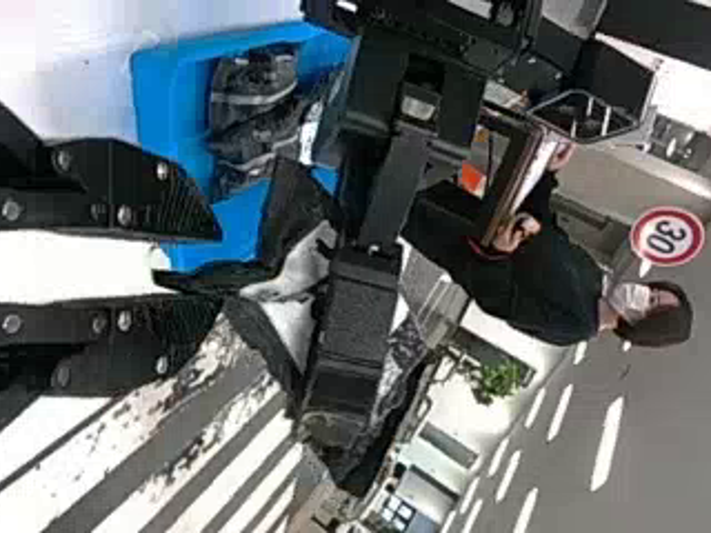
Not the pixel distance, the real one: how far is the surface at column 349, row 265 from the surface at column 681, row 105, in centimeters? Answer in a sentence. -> The segment joining the surface at column 349, row 265 and the surface at column 681, row 105 has a length of 719.5 centimeters.
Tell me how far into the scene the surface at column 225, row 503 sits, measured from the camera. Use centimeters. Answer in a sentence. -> From the lens, the surface at column 225, row 503 is about 341.0 centimeters away.
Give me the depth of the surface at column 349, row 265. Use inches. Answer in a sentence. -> From where the picture was taken, the surface at column 349, row 265 is about 10.6 inches away.
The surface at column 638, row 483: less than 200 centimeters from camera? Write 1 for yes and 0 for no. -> 0
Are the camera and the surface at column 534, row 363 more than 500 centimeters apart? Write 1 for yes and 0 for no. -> 1
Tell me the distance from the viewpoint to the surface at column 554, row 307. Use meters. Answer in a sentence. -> In this image, the depth of the surface at column 554, row 307 is roughly 1.396 meters.
